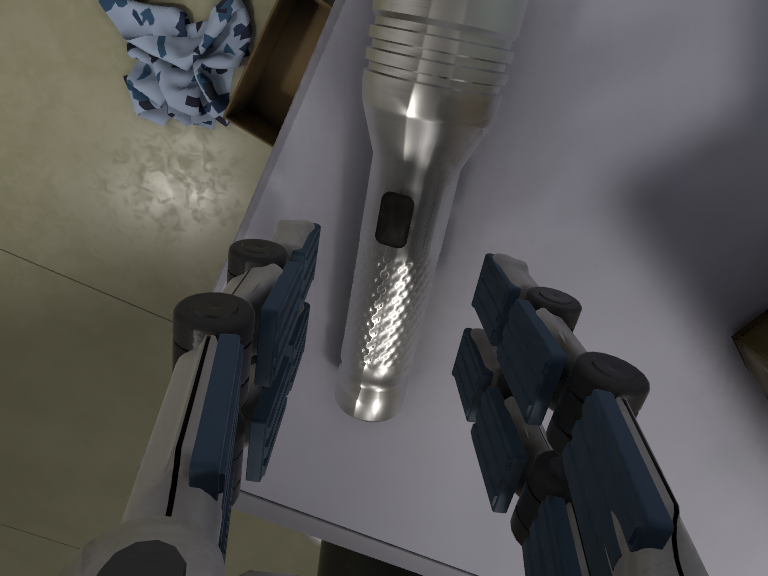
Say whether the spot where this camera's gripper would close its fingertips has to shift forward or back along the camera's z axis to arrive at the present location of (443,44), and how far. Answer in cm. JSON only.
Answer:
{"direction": "back", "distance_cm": 1.9}

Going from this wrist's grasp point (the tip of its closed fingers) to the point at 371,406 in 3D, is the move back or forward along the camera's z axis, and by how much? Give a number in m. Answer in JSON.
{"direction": "forward", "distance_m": 0.047}

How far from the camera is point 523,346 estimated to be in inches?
4.66

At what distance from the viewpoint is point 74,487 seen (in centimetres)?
124.6

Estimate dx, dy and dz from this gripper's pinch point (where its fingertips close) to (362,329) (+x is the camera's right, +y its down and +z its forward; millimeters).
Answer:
(-10, 2, 34)

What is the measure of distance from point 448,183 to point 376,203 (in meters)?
0.024

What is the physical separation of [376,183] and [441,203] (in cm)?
2.2

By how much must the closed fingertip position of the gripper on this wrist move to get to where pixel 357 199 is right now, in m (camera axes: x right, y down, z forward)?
(-0.013, -0.048, 0.042)

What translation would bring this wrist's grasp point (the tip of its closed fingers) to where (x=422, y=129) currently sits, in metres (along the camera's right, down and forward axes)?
(0.009, -0.059, -0.007)

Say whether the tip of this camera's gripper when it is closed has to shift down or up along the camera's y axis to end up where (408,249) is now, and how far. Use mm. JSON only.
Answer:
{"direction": "up", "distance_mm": 26}

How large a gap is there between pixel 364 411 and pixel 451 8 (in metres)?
0.143

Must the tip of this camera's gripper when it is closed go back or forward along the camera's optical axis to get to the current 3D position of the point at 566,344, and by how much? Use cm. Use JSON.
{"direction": "back", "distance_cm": 3.7}

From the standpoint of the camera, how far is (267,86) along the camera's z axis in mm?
854

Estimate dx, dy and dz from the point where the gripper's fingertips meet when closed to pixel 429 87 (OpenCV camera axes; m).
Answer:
(0.010, -0.068, -0.014)

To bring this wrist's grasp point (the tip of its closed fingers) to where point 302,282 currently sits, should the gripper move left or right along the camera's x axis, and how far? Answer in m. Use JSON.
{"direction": "left", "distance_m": 0.025}

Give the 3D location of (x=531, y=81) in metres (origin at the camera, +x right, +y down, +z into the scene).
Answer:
(0.052, -0.073, 0.173)

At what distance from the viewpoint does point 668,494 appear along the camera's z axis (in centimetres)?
7.1

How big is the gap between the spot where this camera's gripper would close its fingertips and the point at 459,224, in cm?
6.7

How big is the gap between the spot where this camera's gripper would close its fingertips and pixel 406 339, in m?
0.037

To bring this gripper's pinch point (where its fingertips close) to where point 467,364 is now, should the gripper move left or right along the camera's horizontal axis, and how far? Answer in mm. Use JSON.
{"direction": "right", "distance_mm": 25}
